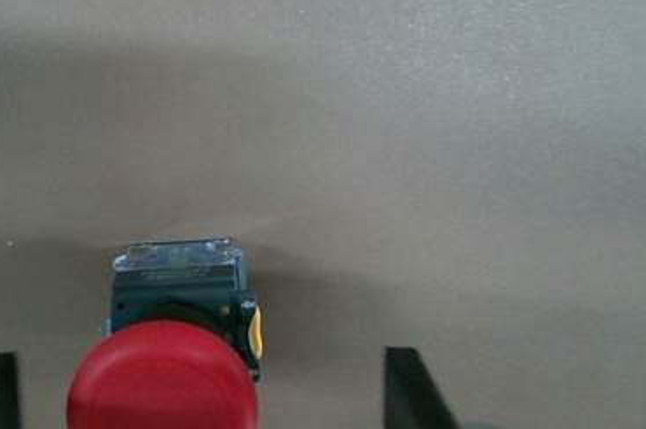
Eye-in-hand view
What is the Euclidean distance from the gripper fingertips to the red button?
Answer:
0.033 meters
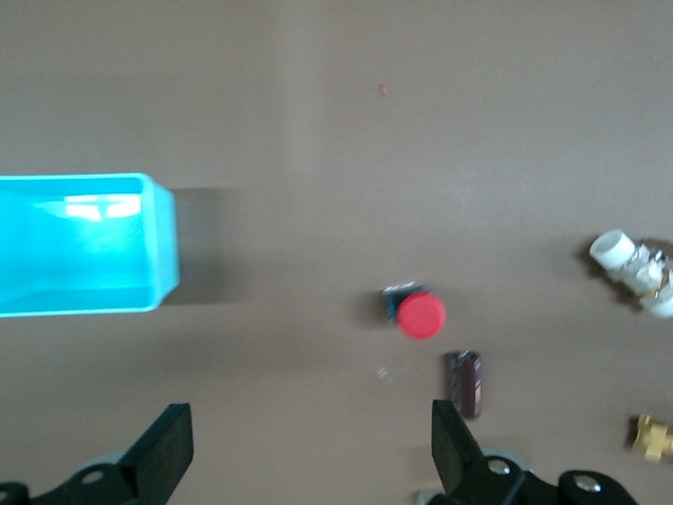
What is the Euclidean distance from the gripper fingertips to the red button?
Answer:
0.182 meters
